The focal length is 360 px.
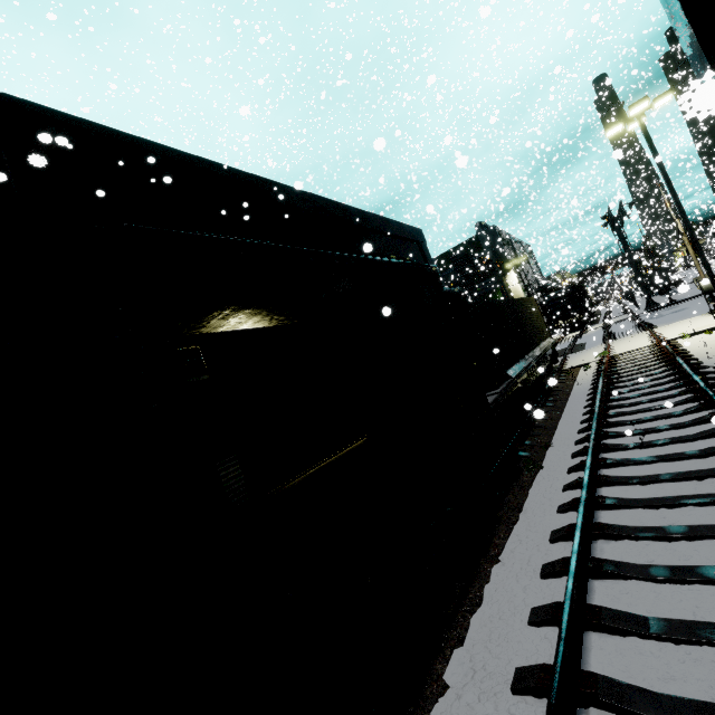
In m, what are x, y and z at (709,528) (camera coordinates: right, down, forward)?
(3.99, 1.94, 4.04)

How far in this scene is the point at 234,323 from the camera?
22.0ft

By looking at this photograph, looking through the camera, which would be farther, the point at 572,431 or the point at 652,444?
the point at 572,431

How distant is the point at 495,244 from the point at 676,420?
3923cm

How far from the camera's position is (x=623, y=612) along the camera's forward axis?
11.1ft

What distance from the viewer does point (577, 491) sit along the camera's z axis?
6.00 meters

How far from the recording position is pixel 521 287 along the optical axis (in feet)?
139

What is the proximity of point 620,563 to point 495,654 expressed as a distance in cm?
173

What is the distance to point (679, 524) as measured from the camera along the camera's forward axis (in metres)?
4.40

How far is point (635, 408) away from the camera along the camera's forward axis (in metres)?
9.01

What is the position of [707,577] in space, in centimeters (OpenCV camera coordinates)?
(338, 212, 345)

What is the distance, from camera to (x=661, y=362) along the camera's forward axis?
12.3 meters

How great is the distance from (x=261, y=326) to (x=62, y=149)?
5.77 m

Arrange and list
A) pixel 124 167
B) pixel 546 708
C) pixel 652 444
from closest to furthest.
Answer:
pixel 546 708 < pixel 652 444 < pixel 124 167

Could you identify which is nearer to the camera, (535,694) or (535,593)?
(535,694)

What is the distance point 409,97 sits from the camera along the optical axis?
40.3 feet

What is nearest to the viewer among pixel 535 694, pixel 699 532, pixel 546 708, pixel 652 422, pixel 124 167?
pixel 546 708

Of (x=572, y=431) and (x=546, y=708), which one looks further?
(x=572, y=431)

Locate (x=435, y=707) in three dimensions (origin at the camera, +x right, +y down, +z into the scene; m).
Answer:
(0.73, 3.29, 3.35)

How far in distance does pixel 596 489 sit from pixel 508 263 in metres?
40.1

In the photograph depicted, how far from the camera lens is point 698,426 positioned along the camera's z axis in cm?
674

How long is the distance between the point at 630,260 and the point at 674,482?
35.9 m

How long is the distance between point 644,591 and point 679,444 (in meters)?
4.01
